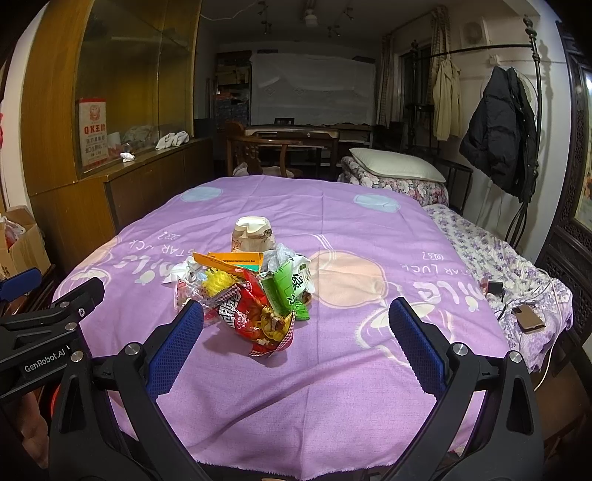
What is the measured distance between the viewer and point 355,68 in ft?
8.92

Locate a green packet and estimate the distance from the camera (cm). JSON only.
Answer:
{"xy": [287, 289], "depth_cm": 26.7}

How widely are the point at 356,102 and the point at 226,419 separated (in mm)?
3685

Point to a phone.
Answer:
(527, 318)

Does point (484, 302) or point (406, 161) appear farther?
point (406, 161)

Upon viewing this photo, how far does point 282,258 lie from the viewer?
33.0 centimetres

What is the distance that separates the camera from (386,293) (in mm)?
342

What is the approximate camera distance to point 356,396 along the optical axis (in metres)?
0.20

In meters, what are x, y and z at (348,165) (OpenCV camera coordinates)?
(0.357, -0.489, 1.521)

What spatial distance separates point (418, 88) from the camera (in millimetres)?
1960

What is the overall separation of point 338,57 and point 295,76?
2.495ft

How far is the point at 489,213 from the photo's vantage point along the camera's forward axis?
4.162 ft

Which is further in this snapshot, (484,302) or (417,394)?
(484,302)

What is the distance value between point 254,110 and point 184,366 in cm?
346.1

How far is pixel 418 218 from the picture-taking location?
2.022ft

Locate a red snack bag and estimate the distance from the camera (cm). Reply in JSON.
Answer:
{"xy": [256, 320], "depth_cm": 24.2}

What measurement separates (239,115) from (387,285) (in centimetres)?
348.5

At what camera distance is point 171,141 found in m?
0.94

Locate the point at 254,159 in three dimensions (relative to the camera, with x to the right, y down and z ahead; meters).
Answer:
(-0.257, -0.459, 1.308)

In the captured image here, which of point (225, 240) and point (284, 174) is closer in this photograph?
point (225, 240)
